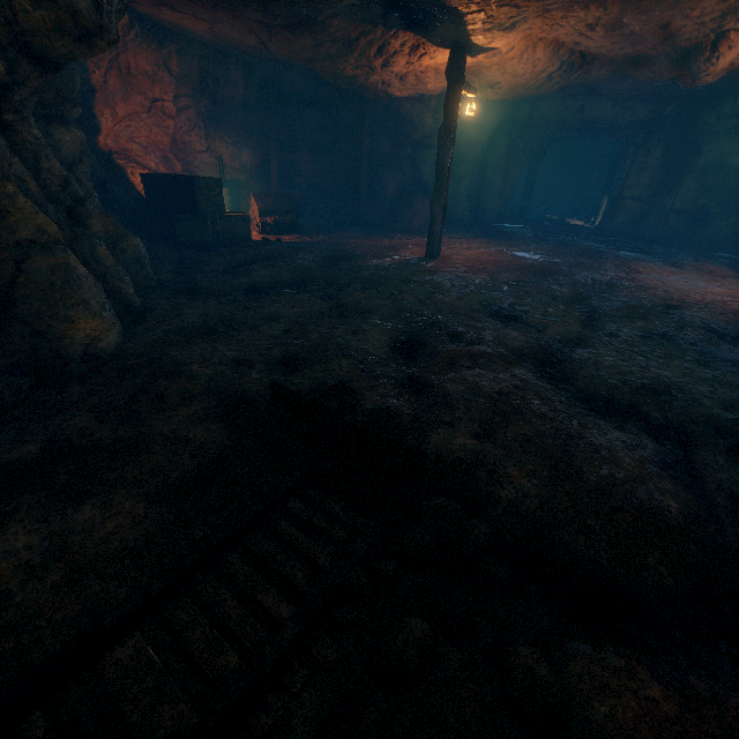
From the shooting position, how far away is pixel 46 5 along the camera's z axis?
411 centimetres

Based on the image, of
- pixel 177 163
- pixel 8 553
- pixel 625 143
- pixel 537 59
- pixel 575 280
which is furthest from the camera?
pixel 625 143

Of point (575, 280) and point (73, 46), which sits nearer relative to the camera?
point (73, 46)

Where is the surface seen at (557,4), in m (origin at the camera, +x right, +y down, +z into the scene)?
(3.69, -7.19, 7.27)

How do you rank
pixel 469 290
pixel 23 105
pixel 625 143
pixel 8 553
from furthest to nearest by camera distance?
pixel 625 143 > pixel 469 290 > pixel 23 105 > pixel 8 553

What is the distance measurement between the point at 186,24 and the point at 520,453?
41.4 feet

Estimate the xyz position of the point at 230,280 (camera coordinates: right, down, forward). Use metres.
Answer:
(-2.80, -1.80, 7.44)

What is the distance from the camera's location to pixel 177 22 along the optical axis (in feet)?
30.4

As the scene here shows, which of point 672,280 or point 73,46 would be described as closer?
point 73,46

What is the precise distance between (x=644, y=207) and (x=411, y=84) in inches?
454

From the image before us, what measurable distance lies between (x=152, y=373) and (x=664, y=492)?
488 cm

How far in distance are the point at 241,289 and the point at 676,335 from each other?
752 cm

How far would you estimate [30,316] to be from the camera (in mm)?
3775

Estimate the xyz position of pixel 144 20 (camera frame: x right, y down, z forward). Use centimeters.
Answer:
(-569, -885, 937)

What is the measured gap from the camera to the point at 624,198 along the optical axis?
16.1 metres

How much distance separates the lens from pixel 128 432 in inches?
127

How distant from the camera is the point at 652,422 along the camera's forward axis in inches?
149

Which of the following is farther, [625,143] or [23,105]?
[625,143]

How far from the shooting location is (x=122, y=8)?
4953 mm

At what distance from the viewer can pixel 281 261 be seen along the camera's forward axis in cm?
884

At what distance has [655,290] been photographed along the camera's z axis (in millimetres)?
8531

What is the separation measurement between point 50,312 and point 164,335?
1.22m

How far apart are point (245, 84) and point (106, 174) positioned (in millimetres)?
6101
